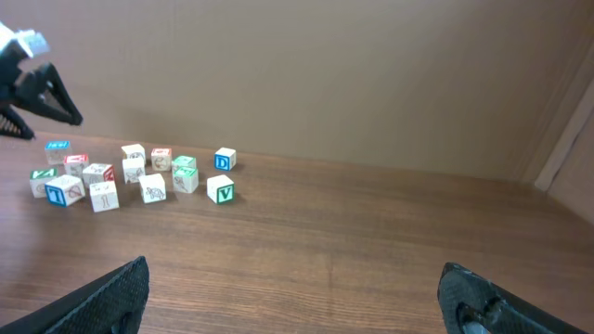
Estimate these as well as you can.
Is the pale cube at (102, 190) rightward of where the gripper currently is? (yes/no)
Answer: no
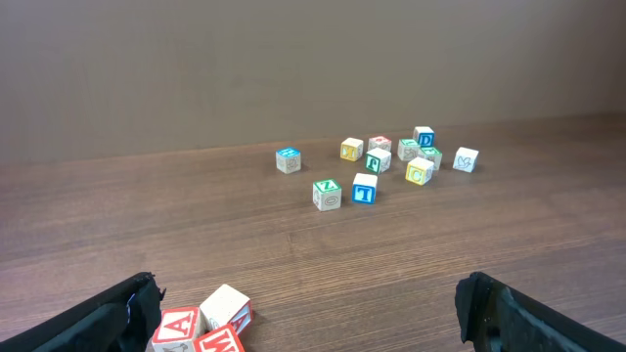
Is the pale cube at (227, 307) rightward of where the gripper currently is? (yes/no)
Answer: no
